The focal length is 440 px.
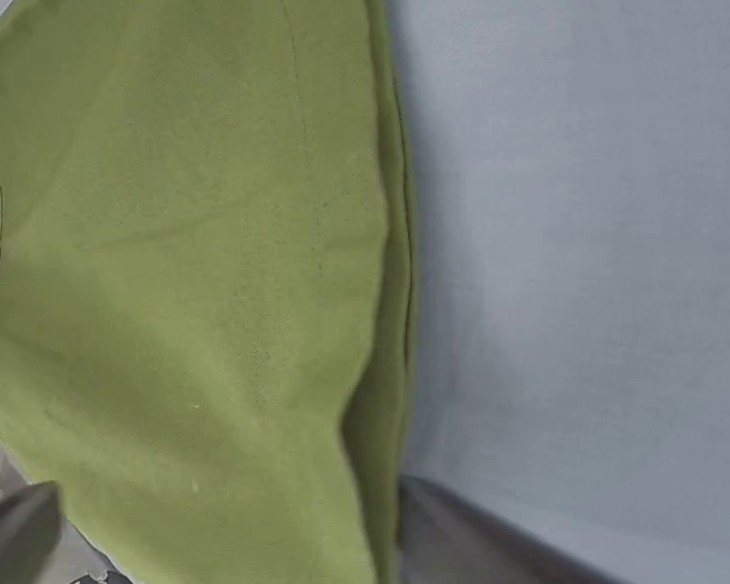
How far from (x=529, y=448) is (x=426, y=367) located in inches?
1.13

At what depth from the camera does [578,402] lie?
8.9cm

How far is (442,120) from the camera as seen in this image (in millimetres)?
94

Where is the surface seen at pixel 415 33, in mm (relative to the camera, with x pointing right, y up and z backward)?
(14, 56, -92)

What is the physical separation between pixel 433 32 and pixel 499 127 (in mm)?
25

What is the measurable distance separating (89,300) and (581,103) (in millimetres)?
183

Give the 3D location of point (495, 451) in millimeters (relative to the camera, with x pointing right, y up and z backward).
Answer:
(30, -35, -100)

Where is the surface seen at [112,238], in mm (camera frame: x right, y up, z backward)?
(-96, 20, -150)

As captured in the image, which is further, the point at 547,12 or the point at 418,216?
the point at 418,216

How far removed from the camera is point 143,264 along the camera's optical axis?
0.143 m

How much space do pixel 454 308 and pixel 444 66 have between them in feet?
0.168

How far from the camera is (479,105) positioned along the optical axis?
8.9 centimetres

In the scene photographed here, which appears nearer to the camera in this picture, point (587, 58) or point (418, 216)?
point (587, 58)

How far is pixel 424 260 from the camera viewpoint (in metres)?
0.103

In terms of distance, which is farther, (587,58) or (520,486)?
(520,486)

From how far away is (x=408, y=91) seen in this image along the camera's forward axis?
0.315ft

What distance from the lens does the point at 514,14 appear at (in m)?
0.081

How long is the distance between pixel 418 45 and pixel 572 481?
0.097 m

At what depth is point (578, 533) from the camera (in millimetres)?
92

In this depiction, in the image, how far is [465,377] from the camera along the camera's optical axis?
0.333 ft
